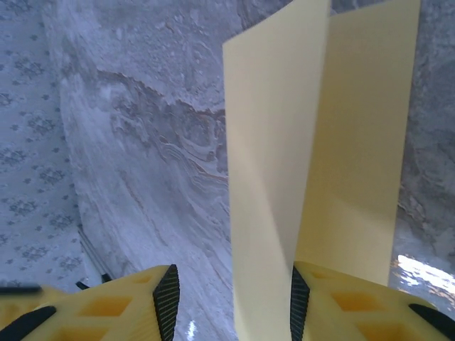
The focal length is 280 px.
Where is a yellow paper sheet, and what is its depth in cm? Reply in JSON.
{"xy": [352, 187], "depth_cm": 11.2}
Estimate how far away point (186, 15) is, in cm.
17.3
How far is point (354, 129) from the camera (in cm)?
10.7
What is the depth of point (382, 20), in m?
0.092
